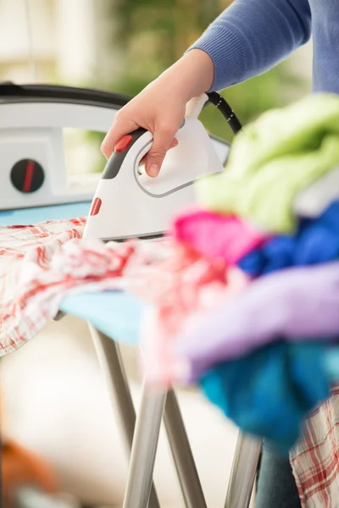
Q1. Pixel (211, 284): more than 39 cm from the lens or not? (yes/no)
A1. yes

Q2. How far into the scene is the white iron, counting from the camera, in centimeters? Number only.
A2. 143

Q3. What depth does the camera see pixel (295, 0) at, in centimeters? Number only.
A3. 160

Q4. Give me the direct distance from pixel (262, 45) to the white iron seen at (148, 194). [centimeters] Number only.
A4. 32

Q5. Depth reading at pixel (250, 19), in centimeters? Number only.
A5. 156

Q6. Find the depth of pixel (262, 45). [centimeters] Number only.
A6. 159

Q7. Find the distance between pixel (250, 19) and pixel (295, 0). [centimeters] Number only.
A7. 9

